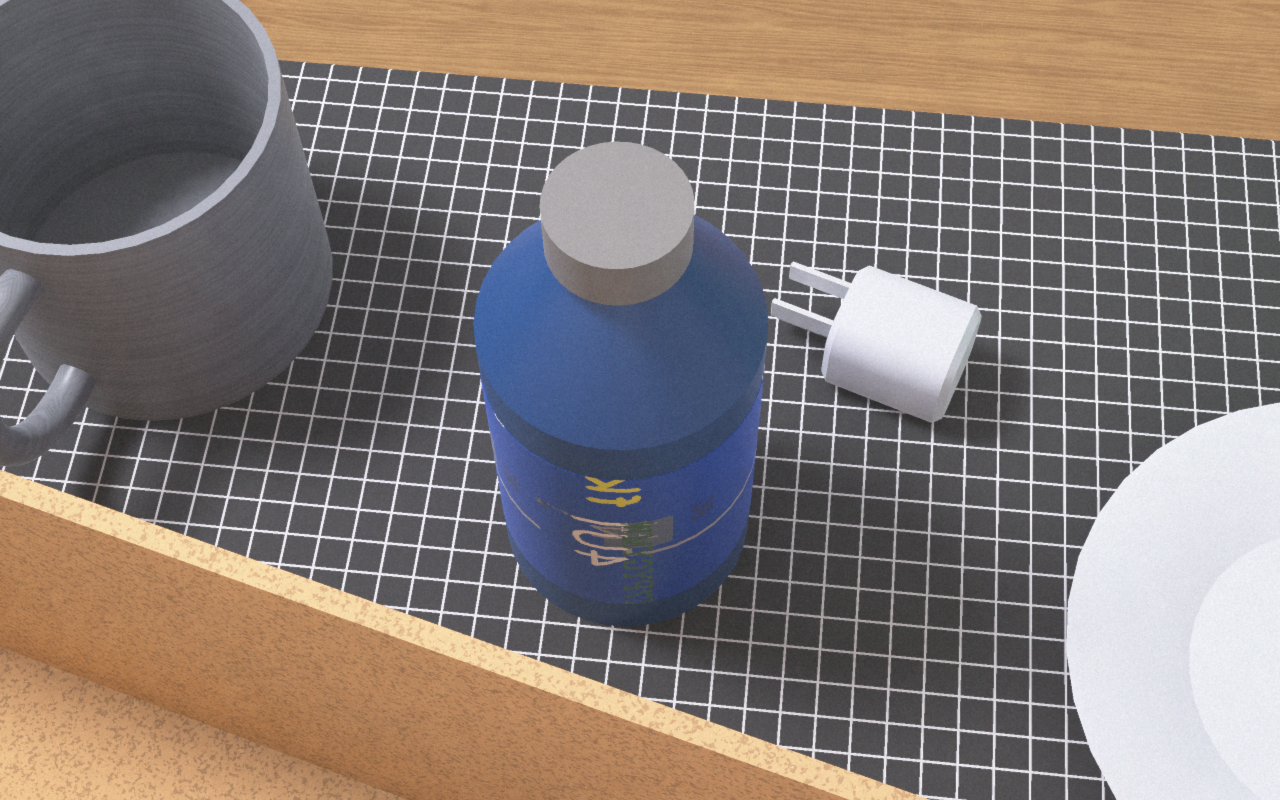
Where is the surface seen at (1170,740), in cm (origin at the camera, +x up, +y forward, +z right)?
(-8.1, 42.9, 12.6)

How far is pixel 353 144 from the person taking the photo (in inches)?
20.84

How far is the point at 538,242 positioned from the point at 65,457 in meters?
0.178

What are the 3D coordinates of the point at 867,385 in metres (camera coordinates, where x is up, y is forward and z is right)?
(0.004, 0.474, 0.060)

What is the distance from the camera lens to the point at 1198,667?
1.459ft

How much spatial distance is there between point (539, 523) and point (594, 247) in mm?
95

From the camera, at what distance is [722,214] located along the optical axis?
1.694 ft

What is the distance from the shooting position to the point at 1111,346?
0.494m

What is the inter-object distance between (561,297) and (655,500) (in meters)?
0.057

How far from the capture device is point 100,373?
1.522 ft

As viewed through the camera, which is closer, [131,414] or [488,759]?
[488,759]

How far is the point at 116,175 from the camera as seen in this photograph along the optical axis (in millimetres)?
520

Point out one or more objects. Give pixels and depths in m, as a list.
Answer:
- charger (889,338): 0.463 m

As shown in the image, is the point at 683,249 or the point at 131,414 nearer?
the point at 683,249

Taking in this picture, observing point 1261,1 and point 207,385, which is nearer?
point 207,385

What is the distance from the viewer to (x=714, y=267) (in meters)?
0.371

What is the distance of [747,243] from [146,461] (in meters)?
0.176

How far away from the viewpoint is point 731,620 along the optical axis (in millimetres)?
456
